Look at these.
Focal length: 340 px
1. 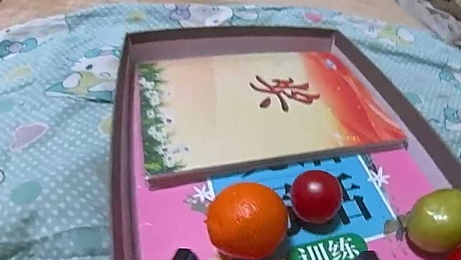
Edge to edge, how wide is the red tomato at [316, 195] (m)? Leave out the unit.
0.03
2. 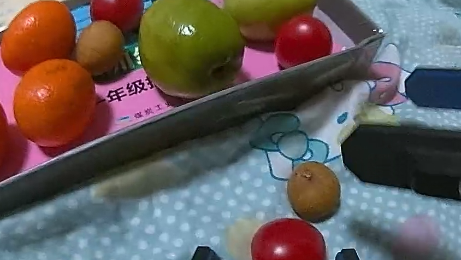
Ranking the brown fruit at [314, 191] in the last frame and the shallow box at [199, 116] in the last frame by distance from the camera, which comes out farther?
brown fruit
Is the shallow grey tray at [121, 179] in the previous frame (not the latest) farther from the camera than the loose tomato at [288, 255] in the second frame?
yes
